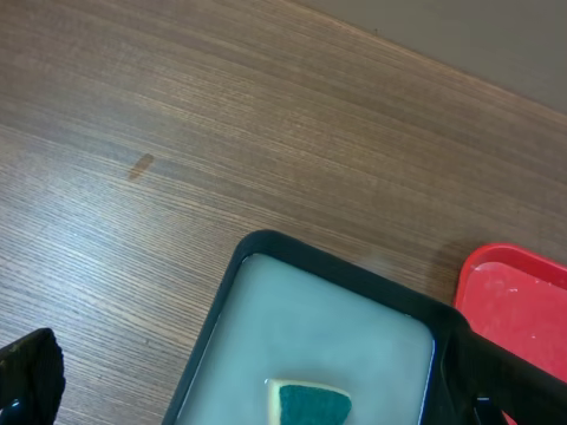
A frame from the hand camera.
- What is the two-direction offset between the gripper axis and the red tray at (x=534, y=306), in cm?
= right 24.9, then down 14.9
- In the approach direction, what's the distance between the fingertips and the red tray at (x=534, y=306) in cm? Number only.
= 19.5
